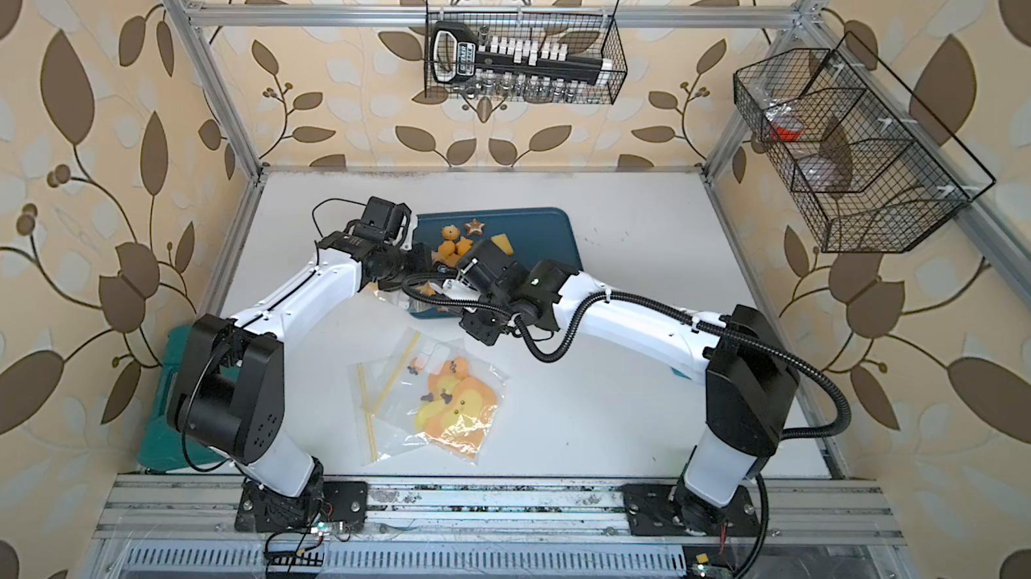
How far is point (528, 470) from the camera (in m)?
0.793
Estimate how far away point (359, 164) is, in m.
1.261
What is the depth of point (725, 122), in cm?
116.1
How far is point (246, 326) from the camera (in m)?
0.482
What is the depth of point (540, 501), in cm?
76.2
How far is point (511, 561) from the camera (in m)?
0.716
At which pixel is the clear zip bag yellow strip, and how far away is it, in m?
(391, 386), 0.885 m
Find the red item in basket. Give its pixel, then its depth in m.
(777, 132), 0.824 m
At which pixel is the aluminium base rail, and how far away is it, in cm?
(136, 510), 76.5 cm
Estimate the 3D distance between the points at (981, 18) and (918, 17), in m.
0.088
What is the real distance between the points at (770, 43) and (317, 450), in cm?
118.7
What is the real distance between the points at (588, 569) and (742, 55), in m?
1.002
